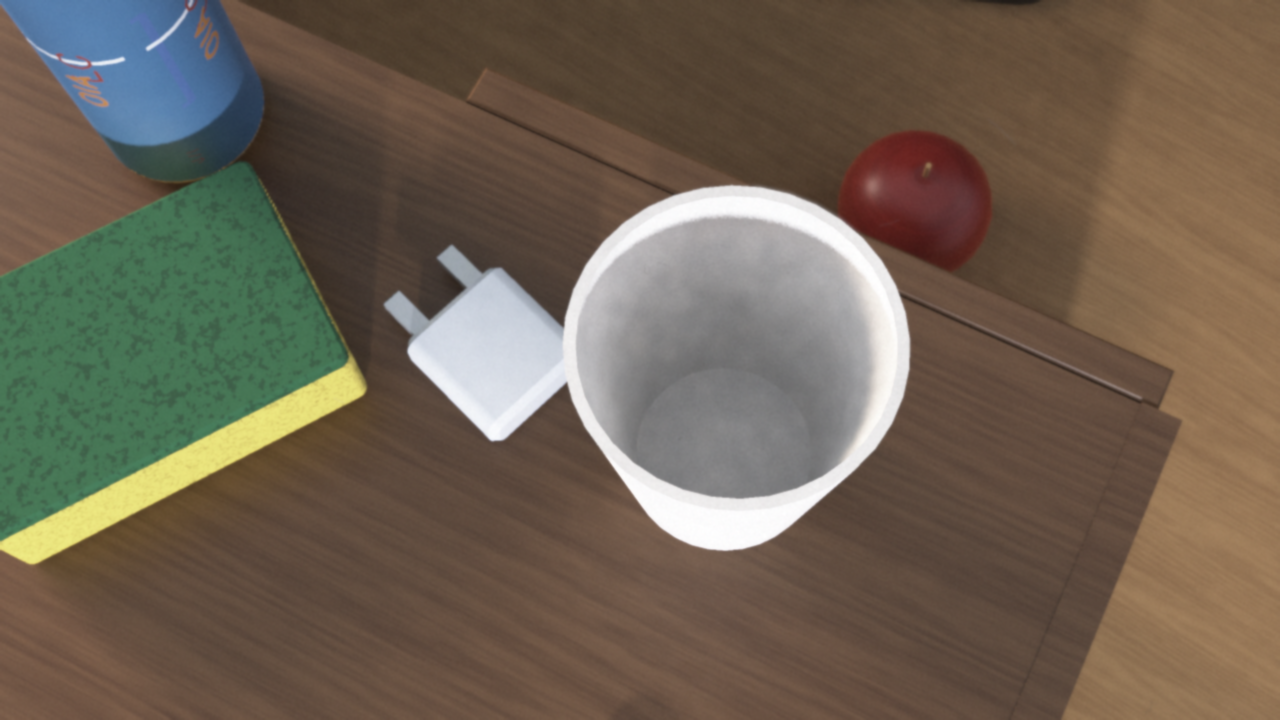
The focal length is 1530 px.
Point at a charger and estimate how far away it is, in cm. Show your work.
Location: (486, 347)
Edge pixels: (434, 382), (525, 292)
Size in the image = √((525 − 434)² + (382 − 292)²) = 128 px
Physical size ≈ 3.9 cm
Depth = focal length × physical size / size in the image = 1530 × 3.9 / 128 = 46.6 cm
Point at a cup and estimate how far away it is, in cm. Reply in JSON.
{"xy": [735, 359], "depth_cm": 46.0}
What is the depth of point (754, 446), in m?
0.458
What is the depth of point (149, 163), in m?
0.479
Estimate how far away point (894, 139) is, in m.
0.718
